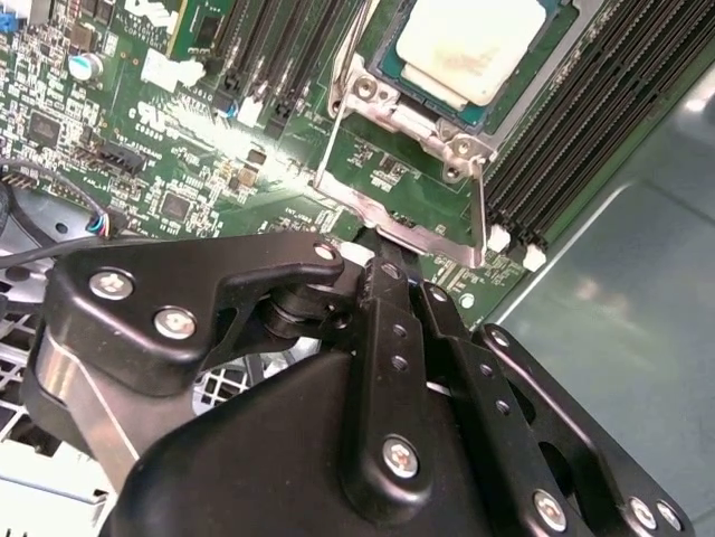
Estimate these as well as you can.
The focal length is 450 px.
distance camera point (453, 40)
Use cm. No need to be exact.

Approximately 16 centimetres

How far off is point (412, 46) from point (39, 435) (cm)? No need to be exact.

Approximately 21 centimetres

distance point (532, 510) and point (524, 53)
Use cm. No need to be exact.

Approximately 15 centimetres

So which is further, point (555, 36) or point (532, 510)?

Point (555, 36)

What is the depth value of point (412, 46) (cm)? No need to be exact.

Approximately 16 centimetres

How much distance separates the camera from point (39, 435) (cm)? No need to be exact.

Approximately 18 centimetres

Checking: how far is point (453, 40) from point (352, 92) (cm)? No need to be exact.

Approximately 4 centimetres

Estimate the distance between the camera and point (352, 92). Use cm. No need to be exact.

Approximately 17 centimetres

